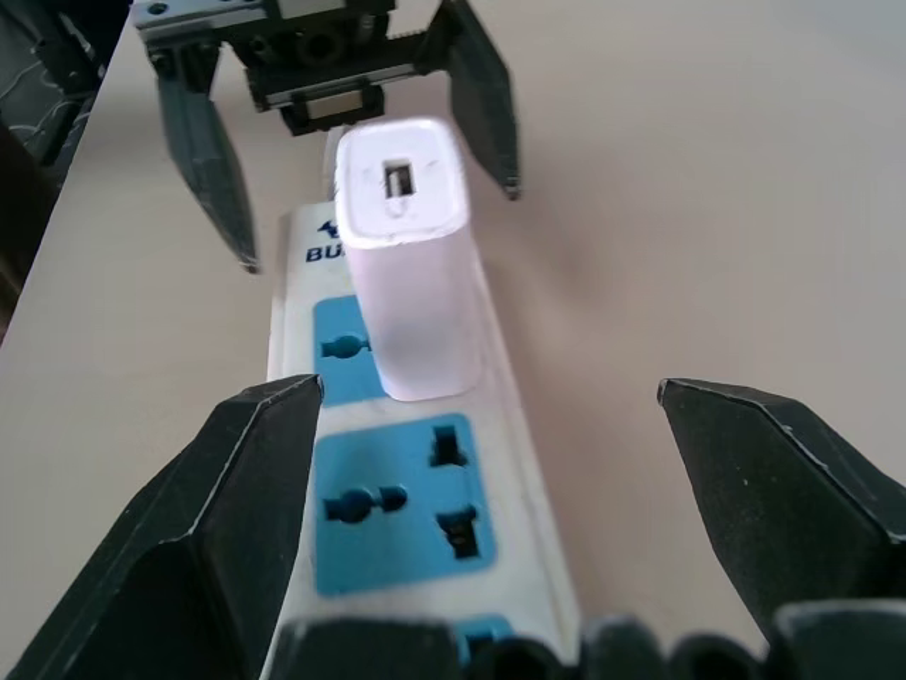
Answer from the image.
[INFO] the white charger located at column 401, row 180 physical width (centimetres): 2.6
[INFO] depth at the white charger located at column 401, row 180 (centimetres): 11.7
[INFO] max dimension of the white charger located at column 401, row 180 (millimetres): 65
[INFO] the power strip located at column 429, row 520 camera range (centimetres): 11.6
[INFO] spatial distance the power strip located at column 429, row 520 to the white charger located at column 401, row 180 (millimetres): 72
